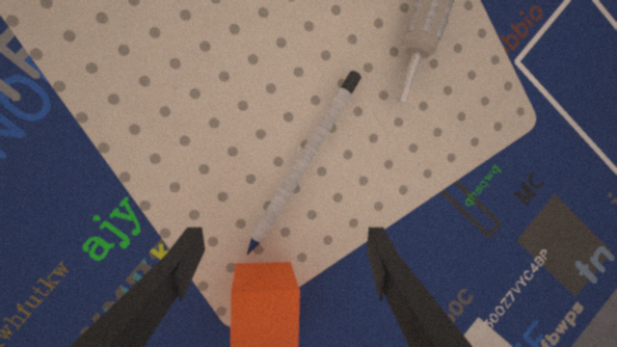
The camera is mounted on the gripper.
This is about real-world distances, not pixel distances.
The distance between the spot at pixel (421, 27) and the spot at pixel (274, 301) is 191 millimeters.
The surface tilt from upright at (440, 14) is 83°.
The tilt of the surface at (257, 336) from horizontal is 0°.
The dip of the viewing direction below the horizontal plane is 80°.
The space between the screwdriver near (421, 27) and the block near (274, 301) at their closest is 132 millimeters.
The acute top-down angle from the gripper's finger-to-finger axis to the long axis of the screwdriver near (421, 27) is 71°.
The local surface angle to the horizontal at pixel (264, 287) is 88°.
